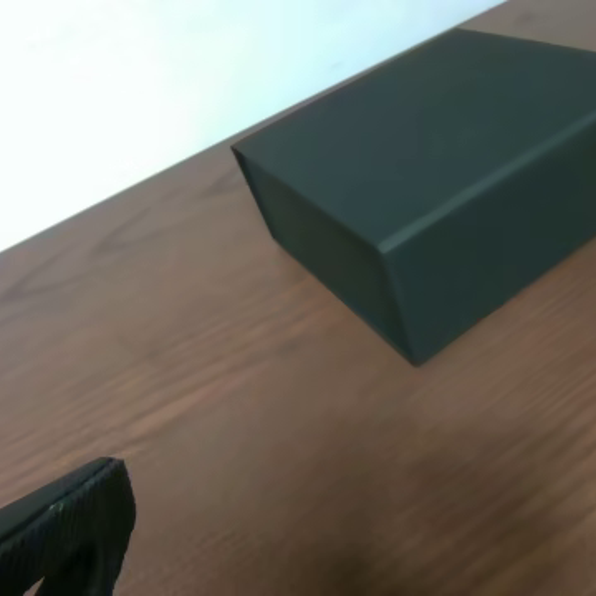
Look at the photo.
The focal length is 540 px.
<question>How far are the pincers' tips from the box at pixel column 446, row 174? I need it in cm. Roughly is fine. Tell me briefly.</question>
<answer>About 20 cm from the box at pixel column 446, row 174.</answer>
